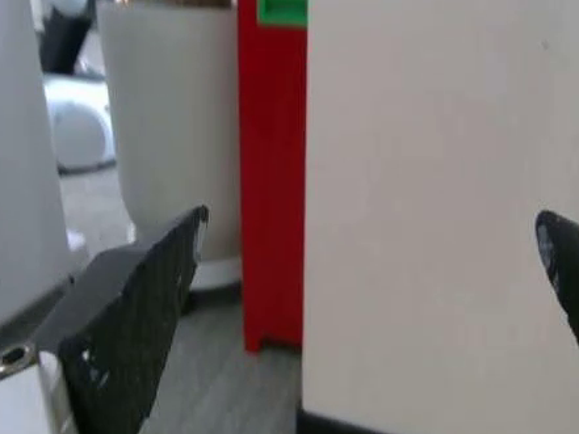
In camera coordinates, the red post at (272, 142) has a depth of 73.3 cm.
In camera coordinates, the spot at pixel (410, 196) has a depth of 53.8 cm.
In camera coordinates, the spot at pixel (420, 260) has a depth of 55.5 cm.
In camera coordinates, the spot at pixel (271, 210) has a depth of 76.5 cm.
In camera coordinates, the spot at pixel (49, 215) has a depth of 93.8 cm.
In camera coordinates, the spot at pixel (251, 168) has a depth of 75.7 cm.
